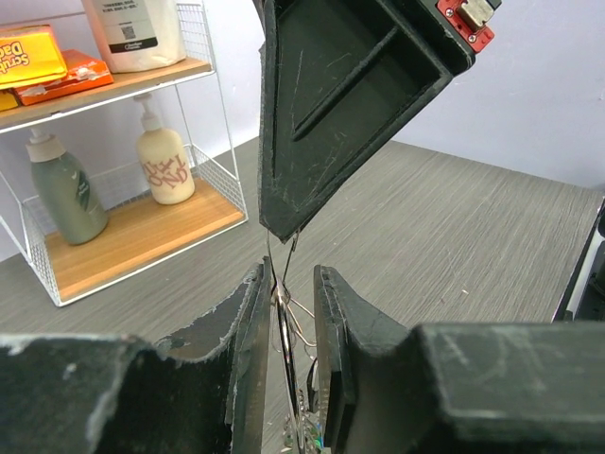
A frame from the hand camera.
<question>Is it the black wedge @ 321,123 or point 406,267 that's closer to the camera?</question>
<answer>The black wedge @ 321,123.</answer>
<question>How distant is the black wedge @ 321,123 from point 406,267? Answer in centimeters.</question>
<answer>About 41.8 centimeters.</answer>
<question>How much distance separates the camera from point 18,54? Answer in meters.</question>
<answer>About 0.371 meters.</answer>
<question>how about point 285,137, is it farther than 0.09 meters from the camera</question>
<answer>Yep.</answer>
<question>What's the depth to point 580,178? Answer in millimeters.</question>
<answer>About 651 millimeters.</answer>
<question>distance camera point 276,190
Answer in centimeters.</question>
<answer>About 12.7 centimeters.</answer>
